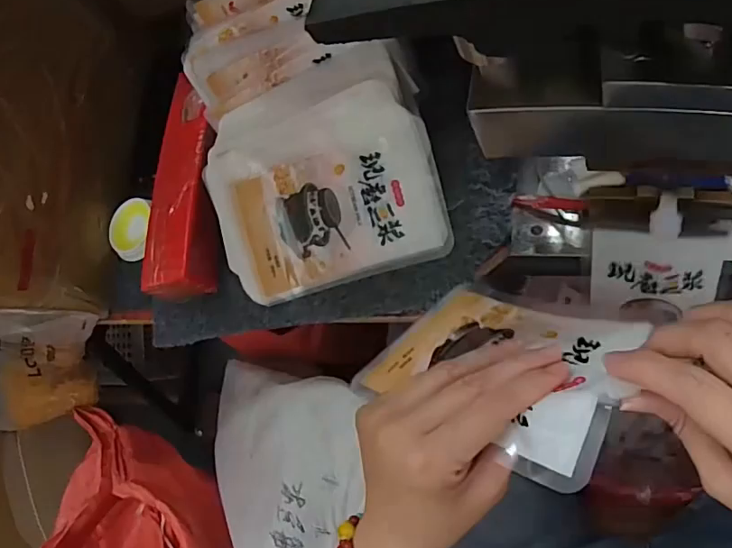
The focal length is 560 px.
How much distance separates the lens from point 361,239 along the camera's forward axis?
43.2cm

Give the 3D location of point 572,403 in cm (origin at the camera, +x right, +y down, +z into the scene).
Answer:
(9.0, 5.7, 22.8)

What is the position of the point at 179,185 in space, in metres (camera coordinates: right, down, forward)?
(-0.173, -0.081, 0.481)

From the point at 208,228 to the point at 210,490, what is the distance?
0.320 metres

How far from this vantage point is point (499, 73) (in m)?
0.240

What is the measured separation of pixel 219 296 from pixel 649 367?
37.9 cm

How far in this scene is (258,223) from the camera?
450mm

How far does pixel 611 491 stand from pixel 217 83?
0.522 m

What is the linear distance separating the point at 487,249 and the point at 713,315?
0.752 ft

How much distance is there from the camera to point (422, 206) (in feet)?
1.360

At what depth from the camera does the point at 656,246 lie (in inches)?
12.91

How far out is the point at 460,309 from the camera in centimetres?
35.1

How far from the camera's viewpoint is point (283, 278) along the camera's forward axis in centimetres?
45.1

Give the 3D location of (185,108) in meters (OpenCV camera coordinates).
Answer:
(-0.185, -0.159, 0.508)

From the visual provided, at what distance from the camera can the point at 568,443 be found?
0.222m

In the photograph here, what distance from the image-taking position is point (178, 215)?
1.542ft
